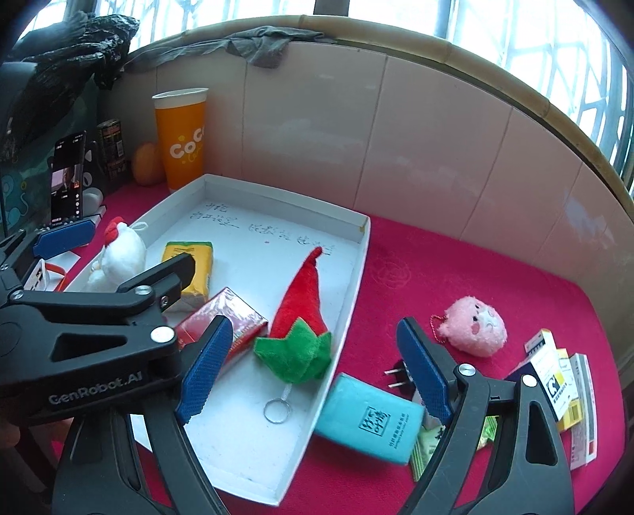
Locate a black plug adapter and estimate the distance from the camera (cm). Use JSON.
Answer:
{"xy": [404, 380], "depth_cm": 17.8}

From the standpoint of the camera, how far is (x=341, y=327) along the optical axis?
18.9 cm

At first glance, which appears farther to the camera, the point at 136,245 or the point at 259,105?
the point at 259,105

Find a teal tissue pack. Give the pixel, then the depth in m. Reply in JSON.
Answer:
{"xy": [369, 420], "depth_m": 0.136}

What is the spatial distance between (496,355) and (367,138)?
327 mm

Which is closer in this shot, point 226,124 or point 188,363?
point 188,363

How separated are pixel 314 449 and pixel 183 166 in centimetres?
37.8

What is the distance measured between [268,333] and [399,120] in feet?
1.012

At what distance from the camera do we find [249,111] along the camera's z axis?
1.032 ft

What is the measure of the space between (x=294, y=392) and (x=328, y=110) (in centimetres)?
33.7

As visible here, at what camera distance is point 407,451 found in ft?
0.386

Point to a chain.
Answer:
[476,329]

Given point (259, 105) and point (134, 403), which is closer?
point (134, 403)

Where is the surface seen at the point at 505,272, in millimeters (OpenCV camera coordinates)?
(322, 23, 319)

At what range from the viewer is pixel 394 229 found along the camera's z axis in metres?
0.359

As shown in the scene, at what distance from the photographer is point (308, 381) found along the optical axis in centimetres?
17.7

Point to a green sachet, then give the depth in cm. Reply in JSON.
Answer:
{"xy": [426, 444], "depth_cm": 13.2}

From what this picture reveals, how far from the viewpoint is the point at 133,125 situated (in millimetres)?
350

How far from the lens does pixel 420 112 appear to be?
0.265 meters

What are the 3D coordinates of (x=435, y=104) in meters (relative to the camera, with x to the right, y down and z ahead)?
(0.164, -0.209, 0.252)

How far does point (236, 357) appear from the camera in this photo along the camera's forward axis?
0.173 m
